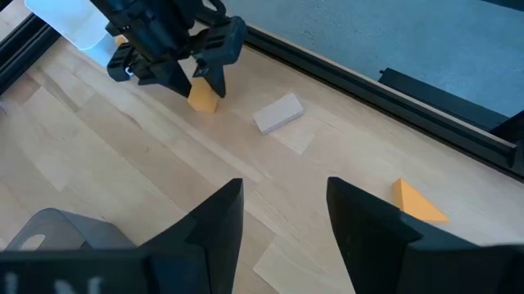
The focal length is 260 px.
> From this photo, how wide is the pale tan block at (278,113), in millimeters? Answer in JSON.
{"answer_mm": 33}
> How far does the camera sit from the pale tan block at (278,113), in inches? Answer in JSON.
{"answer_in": 13.4}
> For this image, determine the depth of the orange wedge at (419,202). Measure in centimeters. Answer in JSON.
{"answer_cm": 27.7}
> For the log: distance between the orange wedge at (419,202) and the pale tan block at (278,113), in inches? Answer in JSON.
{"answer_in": 7.4}
